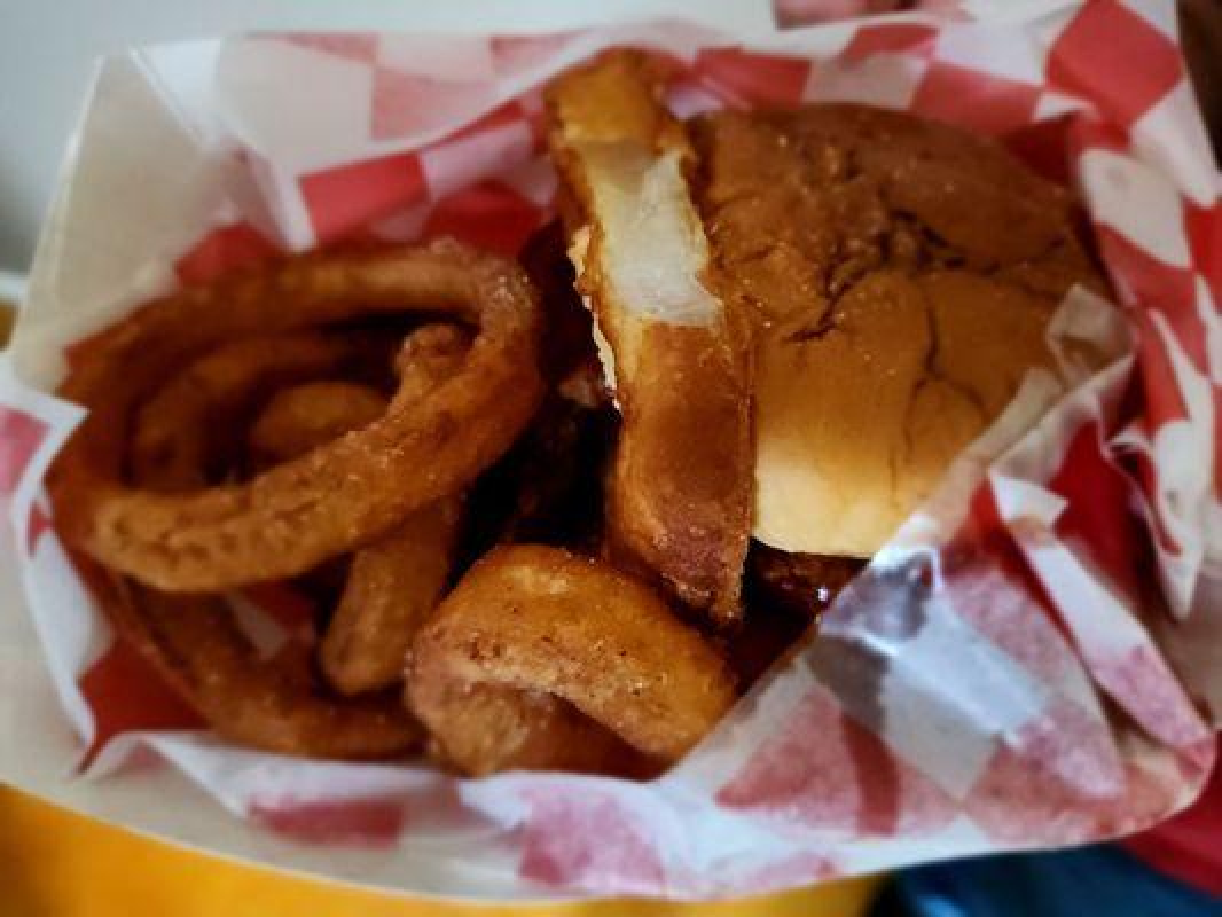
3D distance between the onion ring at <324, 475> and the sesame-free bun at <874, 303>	0.106 m.
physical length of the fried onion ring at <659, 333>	0.100 m.
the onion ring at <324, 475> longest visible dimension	0.099 m.
